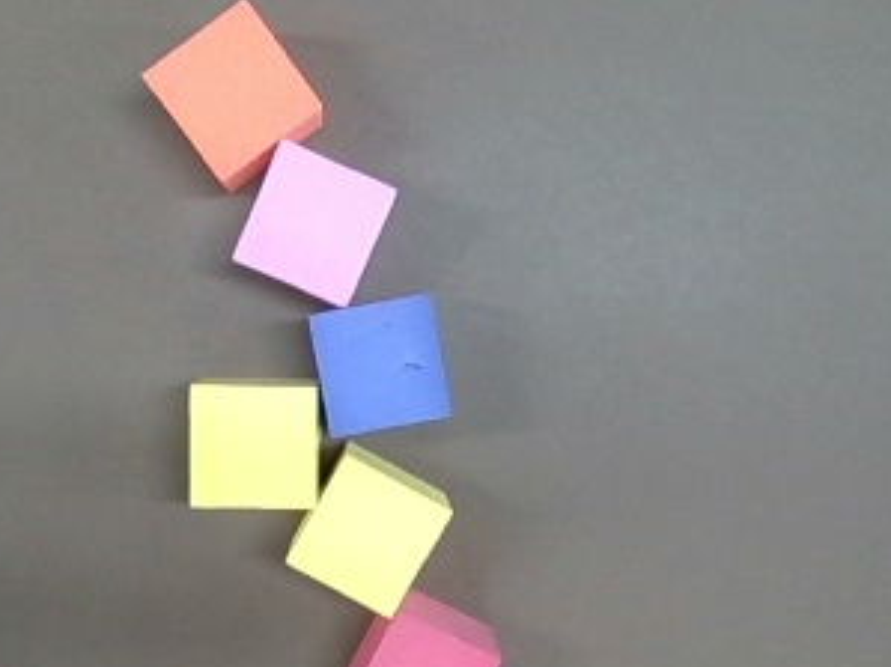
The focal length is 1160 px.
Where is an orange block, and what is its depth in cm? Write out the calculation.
Location: (233, 87)
Opposite edges: (192, 35), (276, 147)
Apparent span = √((276 − 192)² + (147 − 35)²) = 140 px
Real span ≈ 6.2 cm
Distance from the camera = focal length × real span / apparent span = 1160 × 6.2 / 140 = 51.4 cm
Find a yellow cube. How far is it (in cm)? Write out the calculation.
Location: (376, 519)
Opposite edges: (337, 589), (403, 472)
Apparent span = √((403 − 337)² + (589 − 472)²) = 134 px
Real span ≈ 6.6 cm
Distance from the camera = focal length × real span / apparent span = 1160 × 6.6 / 134 = 57.1 cm
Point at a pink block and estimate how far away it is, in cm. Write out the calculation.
Location: (317, 212)
Opposite edges: (290, 280), (339, 165)
Apparent span = √((339 − 290)² + (280 − 165)²) = 125 px
Real span ≈ 5.8 cm
Distance from the camera = focal length × real span / apparent span = 1160 × 5.8 / 125 = 53.8 cm
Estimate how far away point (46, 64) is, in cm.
58.1
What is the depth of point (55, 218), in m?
0.594
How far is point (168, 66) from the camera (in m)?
0.524
